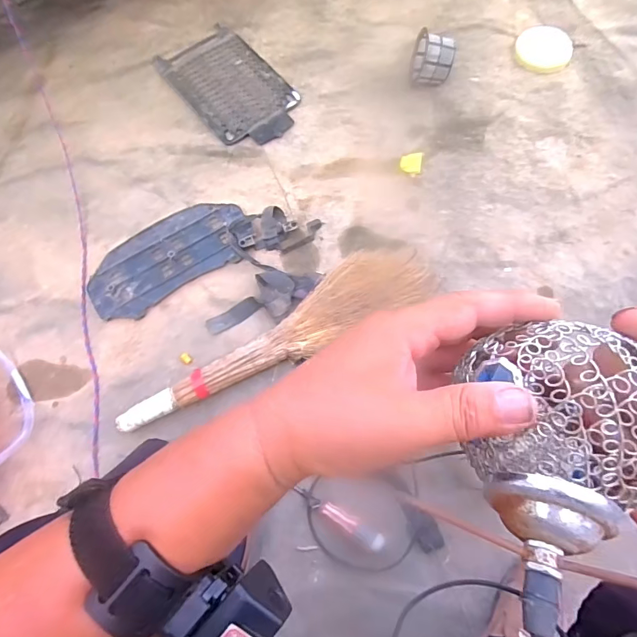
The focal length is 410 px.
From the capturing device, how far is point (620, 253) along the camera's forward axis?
2.683ft

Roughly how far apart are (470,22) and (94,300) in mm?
1124

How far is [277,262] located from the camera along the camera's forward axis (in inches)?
33.33

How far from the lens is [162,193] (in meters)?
0.907

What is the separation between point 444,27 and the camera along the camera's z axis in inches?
41.22

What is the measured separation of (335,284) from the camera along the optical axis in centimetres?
76.5

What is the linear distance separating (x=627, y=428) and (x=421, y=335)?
89 millimetres

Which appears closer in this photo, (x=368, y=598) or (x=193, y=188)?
(x=368, y=598)

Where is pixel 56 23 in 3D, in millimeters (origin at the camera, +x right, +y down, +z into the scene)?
(-665, -749, 1046)

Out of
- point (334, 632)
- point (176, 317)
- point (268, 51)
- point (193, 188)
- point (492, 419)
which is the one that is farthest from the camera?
point (268, 51)

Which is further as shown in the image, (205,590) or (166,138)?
(166,138)

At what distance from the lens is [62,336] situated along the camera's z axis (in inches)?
32.10

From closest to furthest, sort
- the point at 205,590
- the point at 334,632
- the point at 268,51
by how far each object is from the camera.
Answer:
the point at 205,590, the point at 334,632, the point at 268,51

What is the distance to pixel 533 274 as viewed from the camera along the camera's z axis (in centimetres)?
81.3

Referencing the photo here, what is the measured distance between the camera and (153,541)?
18.8 centimetres

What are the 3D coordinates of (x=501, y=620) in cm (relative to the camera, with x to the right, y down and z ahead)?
(25.8, 42.5, 58.3)

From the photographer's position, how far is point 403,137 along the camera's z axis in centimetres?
93.0

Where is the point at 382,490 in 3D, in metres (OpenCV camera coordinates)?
(0.105, 0.280, 0.674)

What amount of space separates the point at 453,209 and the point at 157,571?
858mm

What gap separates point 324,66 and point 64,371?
0.896m

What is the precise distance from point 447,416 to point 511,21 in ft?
4.090

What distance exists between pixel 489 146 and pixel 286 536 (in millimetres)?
896

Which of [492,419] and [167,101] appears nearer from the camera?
[492,419]
